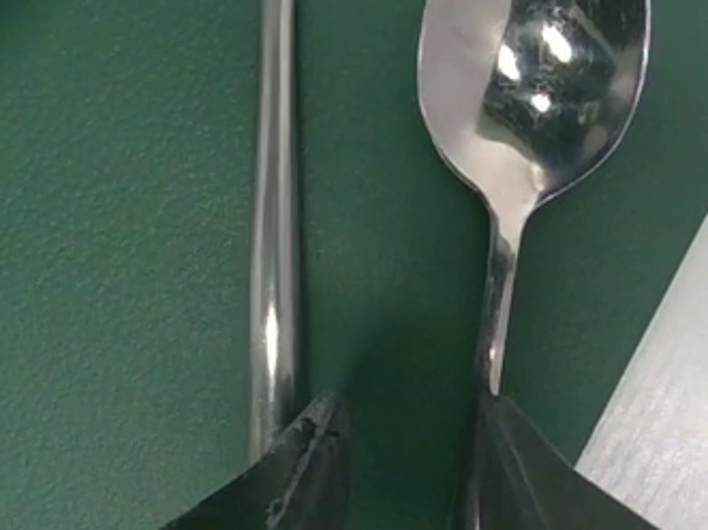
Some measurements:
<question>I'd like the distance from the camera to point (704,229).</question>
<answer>15.4 cm</answer>
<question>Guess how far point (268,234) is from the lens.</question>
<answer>15.8 cm</answer>
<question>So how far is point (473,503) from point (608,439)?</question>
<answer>2.6 cm</answer>
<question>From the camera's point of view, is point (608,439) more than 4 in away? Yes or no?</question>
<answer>Yes</answer>
